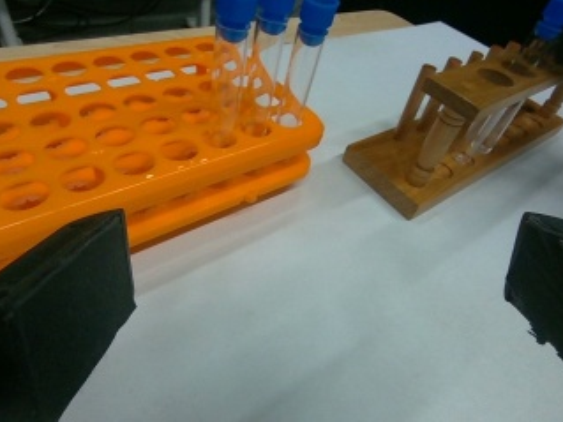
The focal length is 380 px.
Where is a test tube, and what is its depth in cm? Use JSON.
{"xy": [223, 75], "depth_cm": 17.0}
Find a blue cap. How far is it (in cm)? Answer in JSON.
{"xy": [237, 16], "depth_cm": 14.9}
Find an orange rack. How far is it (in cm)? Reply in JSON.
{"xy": [55, 138], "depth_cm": 17.7}
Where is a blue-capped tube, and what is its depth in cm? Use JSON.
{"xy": [258, 71], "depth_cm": 18.7}
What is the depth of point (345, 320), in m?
0.194
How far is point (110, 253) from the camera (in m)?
0.076
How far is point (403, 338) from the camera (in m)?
0.193
